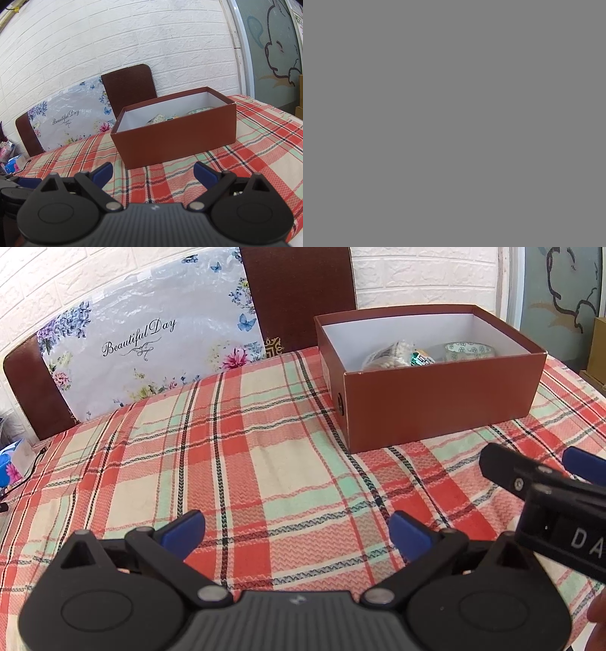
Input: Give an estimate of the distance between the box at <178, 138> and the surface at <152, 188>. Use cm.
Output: 11.3 cm
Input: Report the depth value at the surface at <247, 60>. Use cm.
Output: 55.6 cm
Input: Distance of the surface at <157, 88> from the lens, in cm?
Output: 60.2 cm
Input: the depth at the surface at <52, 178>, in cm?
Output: 7.1 cm
